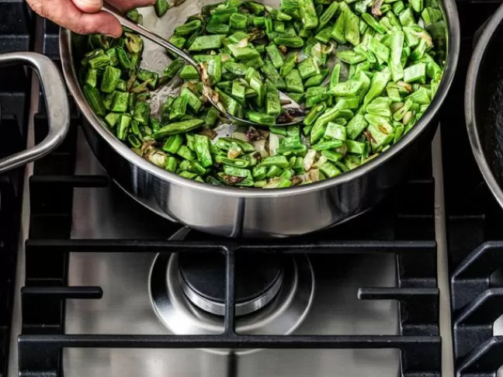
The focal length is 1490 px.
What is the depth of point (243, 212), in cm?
82.9
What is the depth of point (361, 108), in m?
0.94
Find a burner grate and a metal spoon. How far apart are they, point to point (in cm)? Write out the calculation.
Burner grate: pixel (337, 242), depth ≈ 87.4 cm
Metal spoon: pixel (185, 56), depth ≈ 93.8 cm
Offset across the image ≈ 14.8 cm
Depth offset = 93.8 - 87.4 = 6.4 cm
Straight-line distance = √(offset across the image² + depth offset²) = √(14.8² + 6.4²) = 16.1 cm
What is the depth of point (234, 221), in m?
0.84
